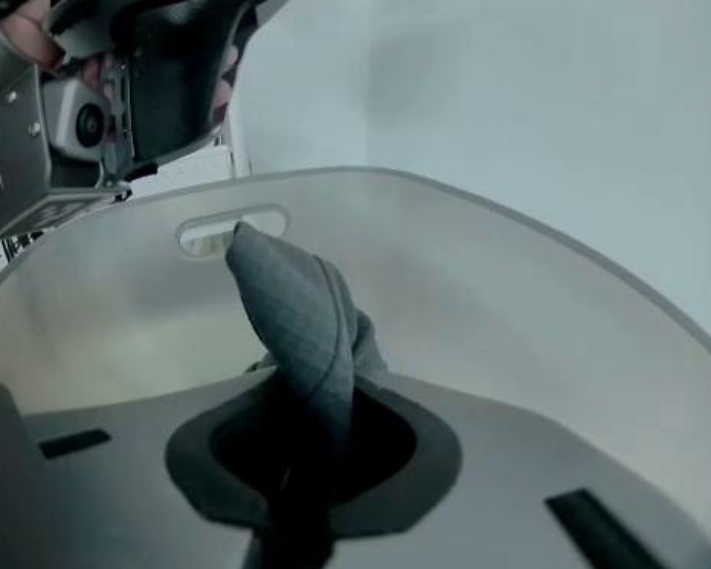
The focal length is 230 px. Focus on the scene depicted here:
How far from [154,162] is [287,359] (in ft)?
0.38

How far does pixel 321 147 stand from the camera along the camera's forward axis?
302 mm

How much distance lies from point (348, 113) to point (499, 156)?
0.734ft

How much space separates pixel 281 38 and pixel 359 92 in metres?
0.14

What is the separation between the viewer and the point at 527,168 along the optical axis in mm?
182

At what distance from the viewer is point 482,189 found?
232 mm

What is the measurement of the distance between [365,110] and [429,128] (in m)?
0.12

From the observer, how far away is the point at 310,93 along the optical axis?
9.80 inches

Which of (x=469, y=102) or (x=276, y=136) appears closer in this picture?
(x=469, y=102)

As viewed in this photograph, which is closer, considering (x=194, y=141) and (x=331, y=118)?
(x=194, y=141)

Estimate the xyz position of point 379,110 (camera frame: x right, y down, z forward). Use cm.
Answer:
(4.5, -27.1, 30.4)

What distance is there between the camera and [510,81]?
15.1 cm

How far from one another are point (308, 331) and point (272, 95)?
31.7 cm

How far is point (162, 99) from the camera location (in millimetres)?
59

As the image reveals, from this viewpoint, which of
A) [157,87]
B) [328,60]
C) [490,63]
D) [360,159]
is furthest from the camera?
[360,159]

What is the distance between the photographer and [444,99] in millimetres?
216

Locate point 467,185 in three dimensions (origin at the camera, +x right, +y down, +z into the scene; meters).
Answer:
(0.134, -0.112, 0.245)

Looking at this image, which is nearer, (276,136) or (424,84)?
(424,84)

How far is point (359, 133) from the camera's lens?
12.50 inches

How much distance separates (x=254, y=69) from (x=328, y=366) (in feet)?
1.12

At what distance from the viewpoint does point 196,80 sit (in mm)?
61

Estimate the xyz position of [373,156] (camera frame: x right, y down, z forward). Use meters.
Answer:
(0.035, -0.217, 0.357)

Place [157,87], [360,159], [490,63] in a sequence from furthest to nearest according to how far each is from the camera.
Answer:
[360,159], [490,63], [157,87]
